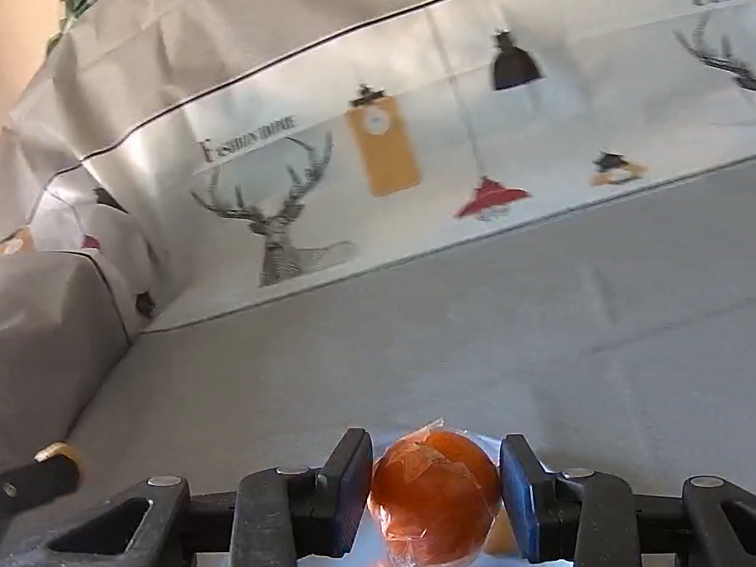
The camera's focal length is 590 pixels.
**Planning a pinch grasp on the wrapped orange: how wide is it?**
About 0.031 m across.

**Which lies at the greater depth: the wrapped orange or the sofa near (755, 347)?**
The sofa is further.

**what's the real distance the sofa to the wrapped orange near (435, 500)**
About 0.289 m, straight-line.

